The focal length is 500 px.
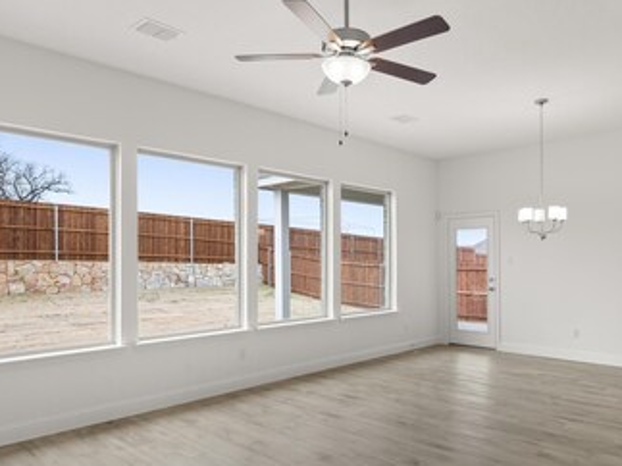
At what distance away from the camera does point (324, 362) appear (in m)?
6.26

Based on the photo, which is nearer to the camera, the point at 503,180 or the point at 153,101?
the point at 153,101

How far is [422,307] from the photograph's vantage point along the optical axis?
786cm

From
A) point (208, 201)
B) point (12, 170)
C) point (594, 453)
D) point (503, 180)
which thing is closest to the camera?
point (594, 453)

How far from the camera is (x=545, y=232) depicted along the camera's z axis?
6.81 meters

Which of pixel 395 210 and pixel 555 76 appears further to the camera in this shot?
pixel 395 210

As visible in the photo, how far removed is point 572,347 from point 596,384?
1430mm

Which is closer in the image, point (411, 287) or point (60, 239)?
point (60, 239)

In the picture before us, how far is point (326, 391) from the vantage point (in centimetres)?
519

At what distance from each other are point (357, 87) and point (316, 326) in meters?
2.90

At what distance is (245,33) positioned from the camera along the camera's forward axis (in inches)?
154

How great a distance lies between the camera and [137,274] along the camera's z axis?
4.76 metres

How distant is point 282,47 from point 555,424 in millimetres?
3812

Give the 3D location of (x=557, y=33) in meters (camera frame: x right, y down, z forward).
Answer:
(1.86, -1.47, 3.72)

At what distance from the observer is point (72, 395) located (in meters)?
4.29

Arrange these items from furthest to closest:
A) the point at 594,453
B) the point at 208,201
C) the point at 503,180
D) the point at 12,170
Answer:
the point at 503,180
the point at 208,201
the point at 12,170
the point at 594,453

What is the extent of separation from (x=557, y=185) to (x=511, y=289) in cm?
164

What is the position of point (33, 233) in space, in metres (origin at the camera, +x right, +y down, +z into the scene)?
(-2.25, 0.03, 4.37)

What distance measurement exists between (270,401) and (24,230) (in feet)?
8.59

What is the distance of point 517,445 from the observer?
3519 mm

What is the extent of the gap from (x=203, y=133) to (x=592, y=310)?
17.7 ft

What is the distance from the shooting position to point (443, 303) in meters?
8.12

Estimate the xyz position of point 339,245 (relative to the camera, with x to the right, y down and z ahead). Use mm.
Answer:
(420, 187, 6625)
